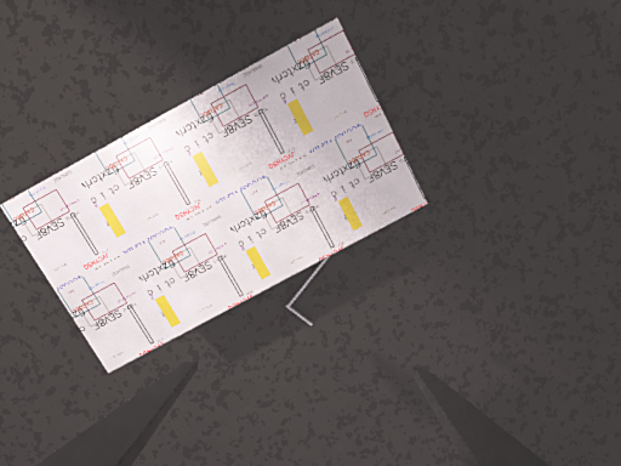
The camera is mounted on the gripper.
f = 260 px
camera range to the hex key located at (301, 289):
10 in
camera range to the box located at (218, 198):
6 in
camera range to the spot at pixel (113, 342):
6 in
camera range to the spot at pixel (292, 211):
6 in
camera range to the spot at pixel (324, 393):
10 in
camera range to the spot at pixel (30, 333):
10 in
